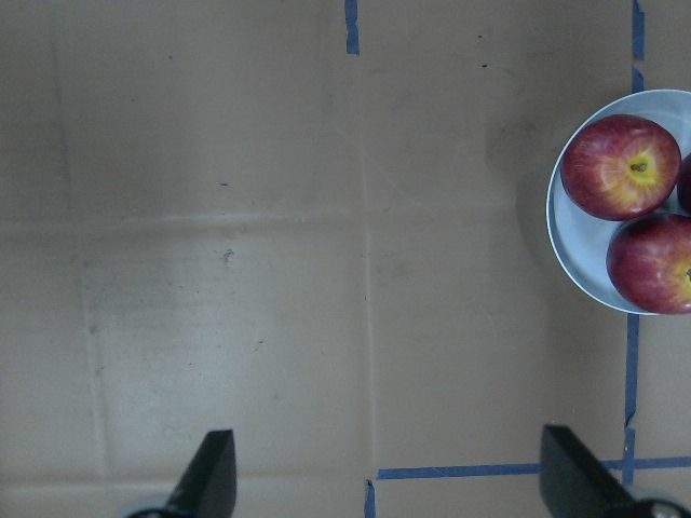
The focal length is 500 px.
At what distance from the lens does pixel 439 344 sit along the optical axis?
443mm

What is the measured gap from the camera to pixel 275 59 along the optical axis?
16.35 inches

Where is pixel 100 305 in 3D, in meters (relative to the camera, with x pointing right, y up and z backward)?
(-0.217, -0.040, -0.442)

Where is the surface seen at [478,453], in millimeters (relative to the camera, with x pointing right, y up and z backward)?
(120, -176, -455)

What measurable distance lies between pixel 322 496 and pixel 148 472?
0.529 ft

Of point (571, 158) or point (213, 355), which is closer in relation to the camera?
point (571, 158)

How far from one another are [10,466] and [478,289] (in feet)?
1.501

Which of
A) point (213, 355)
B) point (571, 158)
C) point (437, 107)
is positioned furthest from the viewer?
point (213, 355)

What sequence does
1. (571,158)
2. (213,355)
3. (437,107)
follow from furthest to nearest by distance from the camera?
(213,355) → (437,107) → (571,158)

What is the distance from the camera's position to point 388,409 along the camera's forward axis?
451 mm

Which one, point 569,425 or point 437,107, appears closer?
point 437,107

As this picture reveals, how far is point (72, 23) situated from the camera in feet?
1.355

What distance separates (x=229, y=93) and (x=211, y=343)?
21.7cm

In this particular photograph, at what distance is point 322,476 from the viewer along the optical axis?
459mm

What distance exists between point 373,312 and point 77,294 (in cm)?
26.1

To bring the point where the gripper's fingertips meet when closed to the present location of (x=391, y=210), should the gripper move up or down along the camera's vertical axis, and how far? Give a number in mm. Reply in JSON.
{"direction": "up", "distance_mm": 100}

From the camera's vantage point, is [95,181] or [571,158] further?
[95,181]

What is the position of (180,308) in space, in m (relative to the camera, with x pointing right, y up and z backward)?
(-0.146, -0.042, -0.441)

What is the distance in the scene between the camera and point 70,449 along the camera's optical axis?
1.501ft

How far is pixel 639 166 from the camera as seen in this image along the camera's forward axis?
353 mm

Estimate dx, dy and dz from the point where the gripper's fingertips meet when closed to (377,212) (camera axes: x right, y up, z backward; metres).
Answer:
(0.014, 0.100, -0.269)

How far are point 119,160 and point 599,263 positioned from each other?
1.368ft

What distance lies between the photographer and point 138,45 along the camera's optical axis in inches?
16.33

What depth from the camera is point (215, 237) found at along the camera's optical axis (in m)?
0.434

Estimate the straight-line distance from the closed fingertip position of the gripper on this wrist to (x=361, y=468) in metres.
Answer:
0.326

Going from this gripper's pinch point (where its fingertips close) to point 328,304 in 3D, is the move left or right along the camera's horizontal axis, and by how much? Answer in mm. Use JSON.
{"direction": "left", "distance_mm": 28}

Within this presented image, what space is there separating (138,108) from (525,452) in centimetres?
45.5
